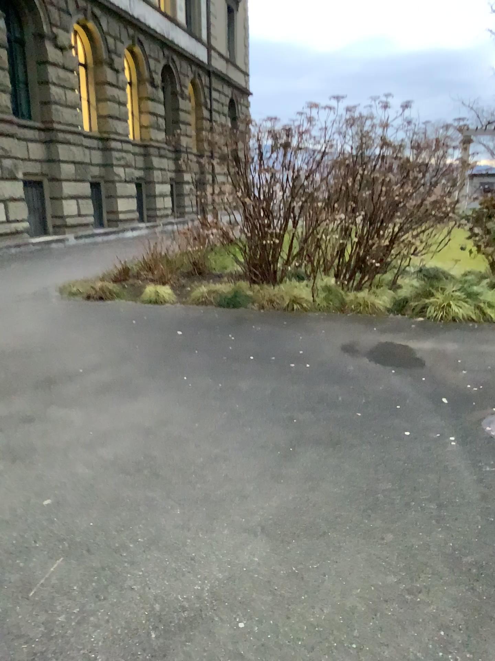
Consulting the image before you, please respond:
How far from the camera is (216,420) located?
3.75 metres

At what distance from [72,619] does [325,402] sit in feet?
8.20

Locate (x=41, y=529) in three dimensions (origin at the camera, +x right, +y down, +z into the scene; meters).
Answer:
(-0.94, 0.94, 2.49)

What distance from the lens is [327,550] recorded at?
240cm

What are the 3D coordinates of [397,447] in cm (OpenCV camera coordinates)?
(94, 77, 340)

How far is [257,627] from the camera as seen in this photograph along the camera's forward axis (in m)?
1.95

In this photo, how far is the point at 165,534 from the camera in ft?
8.14

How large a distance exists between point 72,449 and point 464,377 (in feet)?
10.5

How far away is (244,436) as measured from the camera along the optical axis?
353 centimetres

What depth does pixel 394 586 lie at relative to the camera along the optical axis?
219 cm

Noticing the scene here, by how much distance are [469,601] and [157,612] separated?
3.91 feet

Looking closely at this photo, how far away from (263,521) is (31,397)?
224cm

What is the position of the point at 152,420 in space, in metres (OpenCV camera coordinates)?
(-0.64, 0.66, 3.70)

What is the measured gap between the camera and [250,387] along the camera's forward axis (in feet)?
14.3

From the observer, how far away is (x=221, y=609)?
204cm

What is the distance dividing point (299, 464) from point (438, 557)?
98cm

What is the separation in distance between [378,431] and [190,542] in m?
1.66

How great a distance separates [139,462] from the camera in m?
3.13
